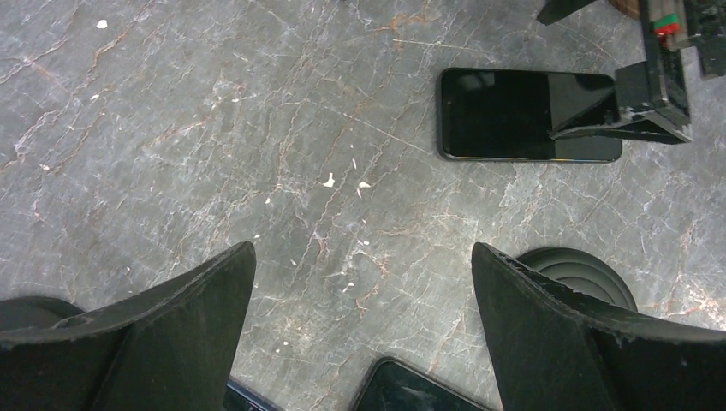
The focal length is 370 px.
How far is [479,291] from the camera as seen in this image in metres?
0.138

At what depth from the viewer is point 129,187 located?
0.260 m

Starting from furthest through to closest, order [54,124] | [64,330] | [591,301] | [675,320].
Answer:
[675,320] > [54,124] > [591,301] > [64,330]

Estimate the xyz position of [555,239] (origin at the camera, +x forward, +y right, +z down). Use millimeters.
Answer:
(281, 142, 25)

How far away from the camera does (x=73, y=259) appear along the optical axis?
25.2 cm

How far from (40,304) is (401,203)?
9.81 inches

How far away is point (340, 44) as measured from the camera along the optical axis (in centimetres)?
28.3

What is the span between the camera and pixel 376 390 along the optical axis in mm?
255

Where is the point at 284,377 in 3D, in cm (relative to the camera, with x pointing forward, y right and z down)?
(25.6, -5.8, 11.8)

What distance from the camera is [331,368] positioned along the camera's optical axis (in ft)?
0.849

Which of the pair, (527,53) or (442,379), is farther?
(527,53)

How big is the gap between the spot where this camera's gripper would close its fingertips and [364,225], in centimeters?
12.1

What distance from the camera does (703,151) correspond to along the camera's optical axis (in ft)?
0.982

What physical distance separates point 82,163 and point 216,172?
0.093m

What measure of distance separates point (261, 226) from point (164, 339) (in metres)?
0.185

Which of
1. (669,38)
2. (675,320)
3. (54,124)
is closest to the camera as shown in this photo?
(669,38)

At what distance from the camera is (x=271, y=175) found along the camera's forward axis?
269mm

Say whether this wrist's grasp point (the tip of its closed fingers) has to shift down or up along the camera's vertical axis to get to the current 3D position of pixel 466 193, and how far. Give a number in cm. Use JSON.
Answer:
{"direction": "up", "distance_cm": 2.9}

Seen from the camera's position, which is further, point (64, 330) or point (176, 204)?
point (176, 204)

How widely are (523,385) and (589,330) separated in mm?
38

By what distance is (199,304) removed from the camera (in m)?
0.099

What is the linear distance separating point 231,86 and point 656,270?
13.93 inches

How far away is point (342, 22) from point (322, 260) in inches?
7.18

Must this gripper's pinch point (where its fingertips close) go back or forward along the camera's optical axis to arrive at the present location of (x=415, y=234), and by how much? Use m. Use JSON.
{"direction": "forward", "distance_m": 0.124}

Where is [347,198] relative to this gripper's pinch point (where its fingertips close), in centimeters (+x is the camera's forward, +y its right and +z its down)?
(12.2, -1.4, -2.5)

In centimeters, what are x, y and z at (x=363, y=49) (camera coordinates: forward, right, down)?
(28.4, -0.4, -12.1)

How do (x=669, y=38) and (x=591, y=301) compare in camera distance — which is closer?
(x=591, y=301)
